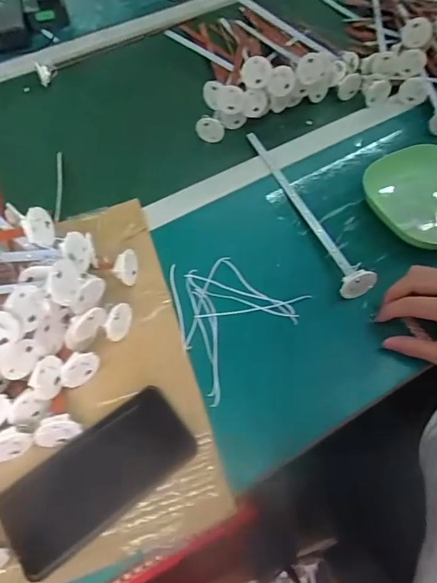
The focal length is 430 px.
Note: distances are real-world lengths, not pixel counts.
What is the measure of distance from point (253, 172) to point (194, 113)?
0.21 metres

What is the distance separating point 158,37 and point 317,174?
17.07 inches

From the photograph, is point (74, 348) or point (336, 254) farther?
point (336, 254)

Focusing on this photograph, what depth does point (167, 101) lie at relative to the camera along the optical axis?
0.73 meters

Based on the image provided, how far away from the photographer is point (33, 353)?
0.40 metres

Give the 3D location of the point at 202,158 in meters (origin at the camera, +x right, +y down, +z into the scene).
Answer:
(-0.027, -0.222, 0.722)

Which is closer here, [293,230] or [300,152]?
[293,230]

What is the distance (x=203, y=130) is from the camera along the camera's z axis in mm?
626

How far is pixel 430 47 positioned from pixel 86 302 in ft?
2.25

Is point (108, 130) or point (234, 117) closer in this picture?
point (234, 117)

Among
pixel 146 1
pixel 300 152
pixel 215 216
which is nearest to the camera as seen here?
pixel 215 216

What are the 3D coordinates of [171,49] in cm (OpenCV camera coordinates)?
(-8.2, -42.0, 75.4)

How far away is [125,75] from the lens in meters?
0.74

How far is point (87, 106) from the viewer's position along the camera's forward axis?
72.7 cm

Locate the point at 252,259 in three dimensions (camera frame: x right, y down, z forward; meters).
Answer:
(0.040, -0.038, 0.513)

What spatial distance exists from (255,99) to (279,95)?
37mm

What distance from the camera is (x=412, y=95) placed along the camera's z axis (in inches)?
25.94

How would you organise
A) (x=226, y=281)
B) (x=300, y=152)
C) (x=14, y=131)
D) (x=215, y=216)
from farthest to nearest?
(x=14, y=131) > (x=300, y=152) > (x=215, y=216) > (x=226, y=281)

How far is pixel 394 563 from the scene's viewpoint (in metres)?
0.57

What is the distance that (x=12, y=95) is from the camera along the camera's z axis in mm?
725

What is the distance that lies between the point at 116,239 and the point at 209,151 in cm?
28.6

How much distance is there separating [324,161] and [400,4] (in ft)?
1.52

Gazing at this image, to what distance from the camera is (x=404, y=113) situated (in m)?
0.66
